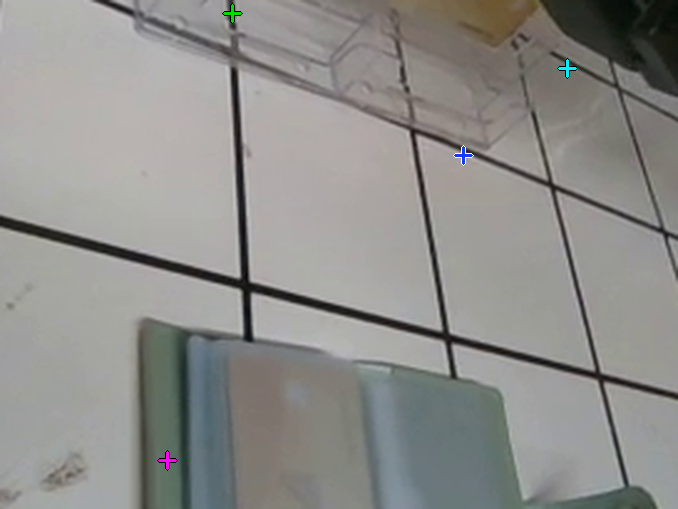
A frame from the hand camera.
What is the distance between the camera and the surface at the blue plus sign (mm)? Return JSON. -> {"estimate_mm": 464}
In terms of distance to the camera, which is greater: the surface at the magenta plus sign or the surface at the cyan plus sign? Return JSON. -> {"estimate": "surface at the cyan plus sign"}
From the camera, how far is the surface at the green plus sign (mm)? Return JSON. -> {"estimate_mm": 391}
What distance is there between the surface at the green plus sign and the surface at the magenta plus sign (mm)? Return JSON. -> {"estimate_mm": 188}
